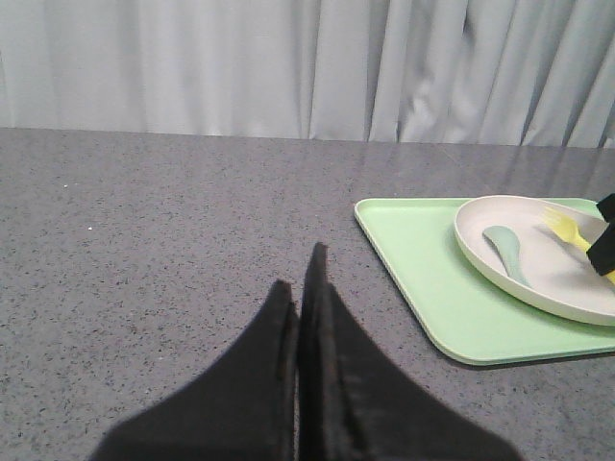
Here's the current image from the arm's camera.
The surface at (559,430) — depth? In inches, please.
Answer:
It's 13.3 in away.
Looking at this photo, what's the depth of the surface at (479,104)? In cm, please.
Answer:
It's about 84.8 cm away.
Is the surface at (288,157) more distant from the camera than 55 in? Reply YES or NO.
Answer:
NO
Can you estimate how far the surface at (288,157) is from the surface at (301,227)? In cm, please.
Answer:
It's about 20.8 cm.
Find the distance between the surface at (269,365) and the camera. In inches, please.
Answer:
About 3.0 in from the camera.
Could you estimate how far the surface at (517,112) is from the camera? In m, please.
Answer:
It's about 0.885 m away.
